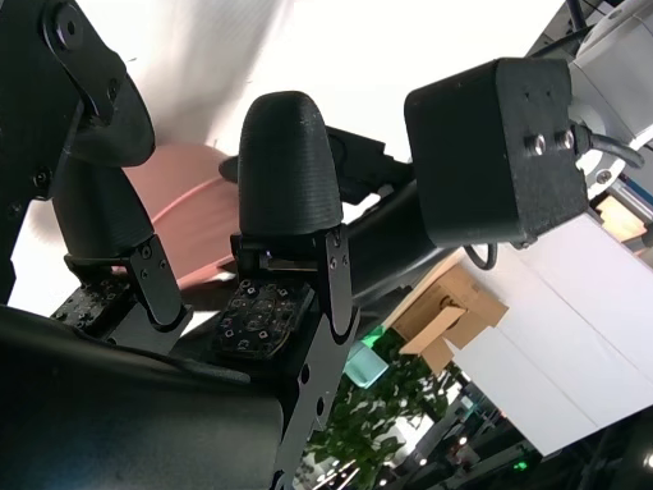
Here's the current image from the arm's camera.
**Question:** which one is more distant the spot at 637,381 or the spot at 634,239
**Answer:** The spot at 634,239.

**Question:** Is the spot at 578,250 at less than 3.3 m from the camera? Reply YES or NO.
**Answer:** YES.

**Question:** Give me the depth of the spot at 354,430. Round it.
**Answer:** 3.9 m.

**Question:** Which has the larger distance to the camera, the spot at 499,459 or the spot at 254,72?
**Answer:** The spot at 499,459.

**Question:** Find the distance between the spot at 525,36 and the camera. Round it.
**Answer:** 0.8 m.

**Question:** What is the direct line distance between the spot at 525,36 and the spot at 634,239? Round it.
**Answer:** 2.1 m.

